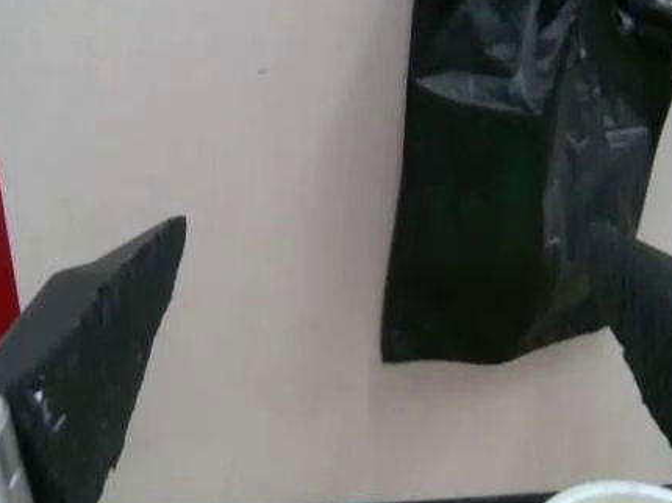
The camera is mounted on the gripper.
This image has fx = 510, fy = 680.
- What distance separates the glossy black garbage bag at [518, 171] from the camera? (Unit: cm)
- Approx. 47.9 centimeters.
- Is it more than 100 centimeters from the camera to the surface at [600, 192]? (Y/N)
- N.
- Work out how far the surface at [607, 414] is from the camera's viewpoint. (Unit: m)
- Approx. 0.698 meters.
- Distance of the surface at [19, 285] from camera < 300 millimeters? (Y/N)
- N.
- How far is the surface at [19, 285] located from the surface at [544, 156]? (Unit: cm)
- Approx. 56.5 centimeters.
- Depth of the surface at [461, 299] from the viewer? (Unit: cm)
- Approx. 55.6 centimeters.
